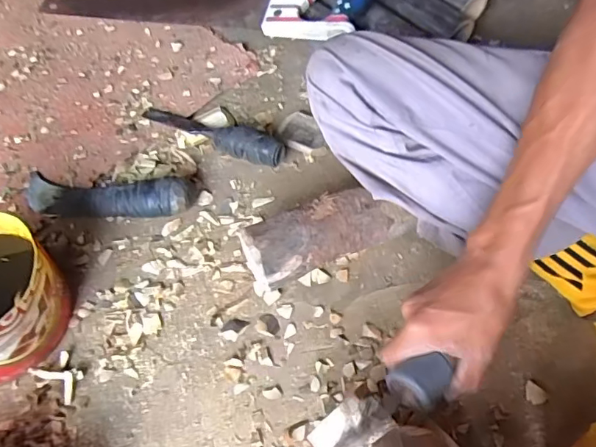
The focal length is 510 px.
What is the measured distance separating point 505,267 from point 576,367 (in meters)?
0.195

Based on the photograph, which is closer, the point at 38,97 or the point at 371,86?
the point at 371,86

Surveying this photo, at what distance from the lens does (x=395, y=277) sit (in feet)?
1.785

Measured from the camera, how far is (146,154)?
24.67 inches

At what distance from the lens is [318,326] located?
518 millimetres

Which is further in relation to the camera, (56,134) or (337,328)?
(56,134)

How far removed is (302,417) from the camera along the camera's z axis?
0.475m

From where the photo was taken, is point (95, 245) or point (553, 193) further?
point (95, 245)

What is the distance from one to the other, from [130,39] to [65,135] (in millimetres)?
182

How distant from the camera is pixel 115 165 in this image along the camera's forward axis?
2.018ft

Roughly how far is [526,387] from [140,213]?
1.424 feet

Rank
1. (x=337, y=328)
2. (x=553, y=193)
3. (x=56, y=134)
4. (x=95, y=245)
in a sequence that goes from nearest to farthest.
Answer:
(x=553, y=193) < (x=337, y=328) < (x=95, y=245) < (x=56, y=134)

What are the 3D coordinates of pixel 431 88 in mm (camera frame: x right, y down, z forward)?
(118, -119, 448)

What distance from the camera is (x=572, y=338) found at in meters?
0.504

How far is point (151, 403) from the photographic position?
485mm

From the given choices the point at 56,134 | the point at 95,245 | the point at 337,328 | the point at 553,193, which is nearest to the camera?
the point at 553,193

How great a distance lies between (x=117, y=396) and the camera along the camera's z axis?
488mm

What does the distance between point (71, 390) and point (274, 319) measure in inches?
8.12

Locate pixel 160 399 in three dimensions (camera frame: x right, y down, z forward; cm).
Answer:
(-13.2, 16.9, 48.6)

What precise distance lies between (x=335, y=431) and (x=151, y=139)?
1.403ft

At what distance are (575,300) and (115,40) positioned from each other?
67.0 cm

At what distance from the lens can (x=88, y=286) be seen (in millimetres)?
548

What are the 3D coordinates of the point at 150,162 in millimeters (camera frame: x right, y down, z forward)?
(-180, -75, 620)
